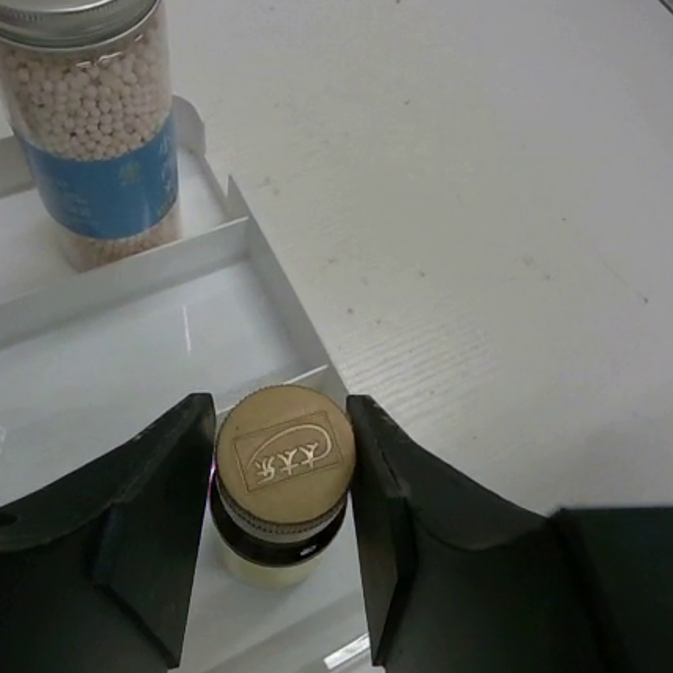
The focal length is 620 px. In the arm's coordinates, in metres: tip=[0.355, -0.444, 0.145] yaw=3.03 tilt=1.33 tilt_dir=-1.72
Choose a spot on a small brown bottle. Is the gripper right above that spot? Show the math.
Small brown bottle: pixel (285, 455)
Where the gripper would land: (277, 408)
Offset right in the image ≈ -0.001 m
Offset up in the image ≈ -0.017 m
Image right, in the arm's axes = (cos(yaw), sin(yaw)) = (cos(3.03), sin(3.03)) = (-0.994, 0.111)
Image up, in the arm's axes = (-sin(yaw), cos(yaw)) = (-0.111, -0.994)
Move = offset right × image right + offset up × image up = -0.001 × (-0.994, 0.111) + (-0.017) × (-0.111, -0.994) = (0.003, 0.017) m
New position = tip + move = (0.355, -0.444) + (0.003, 0.017) = (0.358, -0.427) m
Length of the move = √(0.003² + 0.017²) = 0.017 m
Lined up (within 0.02 m)? 0.017 < 0.02, so yes
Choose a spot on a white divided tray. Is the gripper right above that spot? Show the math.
White divided tray: pixel (43, 308)
Where the gripper would land: (277, 408)
Offset right in the image ≈ -0.093 m
Offset up in the image ≈ 0.080 m
Image right, in the arm's axes = (cos(yaw), sin(yaw)) = (cos(3.03), sin(3.03)) = (-0.994, 0.111)
Image up, in the arm's axes = (-sin(yaw), cos(yaw)) = (-0.111, -0.994)
Move = offset right × image right + offset up × image up = -0.093 × (-0.994, 0.111) + 0.080 × (-0.111, -0.994) = (0.084, -0.090) m
New position = tip + move = (0.355, -0.444) + (0.084, -0.090) = (0.439, -0.534) m
Length of the move = √(0.084² + (-0.090)²) = 0.123 m
Lined up (within 0.02 m)? 0.123 ≥ 0.02, so no
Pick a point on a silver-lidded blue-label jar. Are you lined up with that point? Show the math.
Silver-lidded blue-label jar: pixel (90, 112)
Where the gripper would land: (277, 408)
Offset right in the image ≈ -0.060 m
Offset up in the image ≈ 0.100 m
Image right, in the arm's axes = (cos(yaw), sin(yaw)) = (cos(3.03), sin(3.03)) = (-0.994, 0.111)
Image up, in the arm's axes = (-sin(yaw), cos(yaw)) = (-0.111, -0.994)
Move = offset right × image right + offset up × image up = -0.060 × (-0.994, 0.111) + 0.100 × (-0.111, -0.994) = (0.049, -0.106) m
New position = tip + move = (0.355, -0.444) + (0.049, -0.106) = (0.404, -0.550) m
Length of the move = √(0.049² + (-0.106)²) = 0.117 m
Lined up (within 0.02 m)? 0.117 ≥ 0.02, so no
